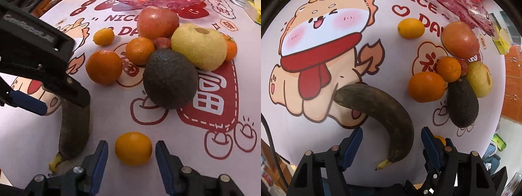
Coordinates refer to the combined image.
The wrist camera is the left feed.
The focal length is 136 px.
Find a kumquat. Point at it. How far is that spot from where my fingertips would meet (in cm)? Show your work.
Where the fingertips would meet: at (132, 146), depth ≈ 12.9 cm
Kumquat: at (133, 148), depth ≈ 11.4 cm
Forward = object depth − fingertip depth = 11.4 − 12.9 = -1.5 cm
Right of the fingertips ≈ 0.1 cm
Down from the fingertips ≈ -0.2 cm
Distance = √(forward² + right² + down²) = √((-1.5)² + 0.1² + (-0.2)²) = 1.5 cm
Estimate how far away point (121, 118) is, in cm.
15.7
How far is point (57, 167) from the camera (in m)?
0.132
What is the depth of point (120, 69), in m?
0.159
